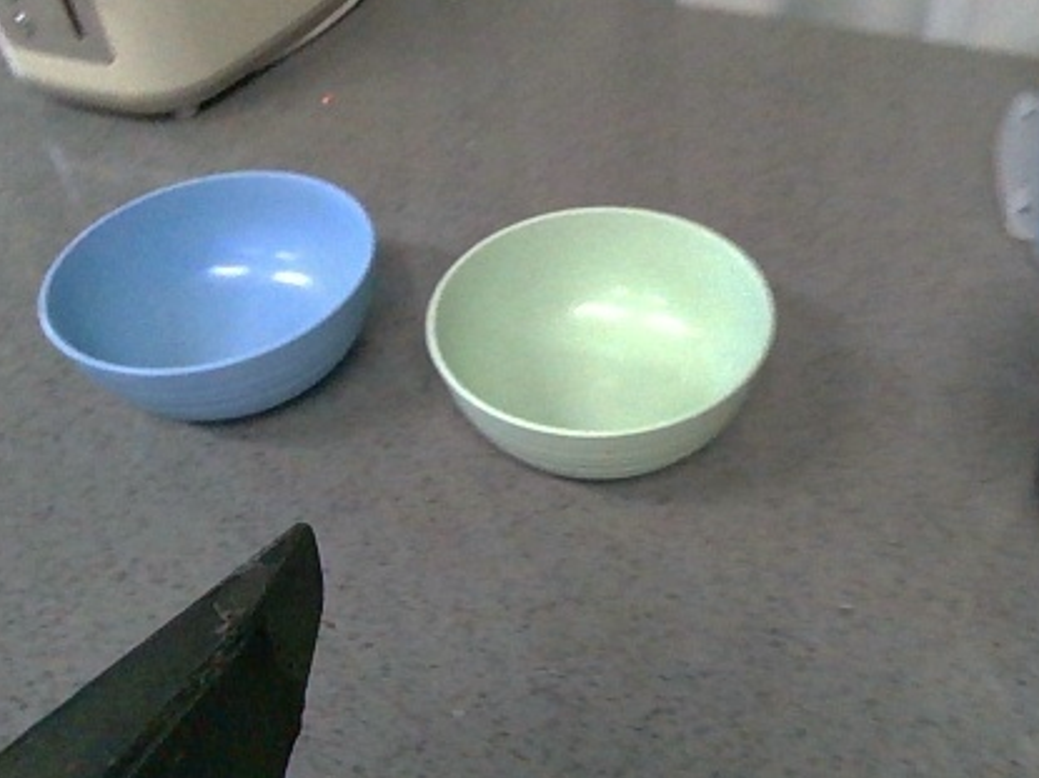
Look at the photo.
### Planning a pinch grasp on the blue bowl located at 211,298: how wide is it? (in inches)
approximately 5.2 inches

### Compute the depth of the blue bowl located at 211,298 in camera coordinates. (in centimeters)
approximately 46.7 centimeters

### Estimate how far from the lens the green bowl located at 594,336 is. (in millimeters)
approximately 449 millimeters

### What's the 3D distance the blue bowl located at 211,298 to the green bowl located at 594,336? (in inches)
approximately 7.2 inches

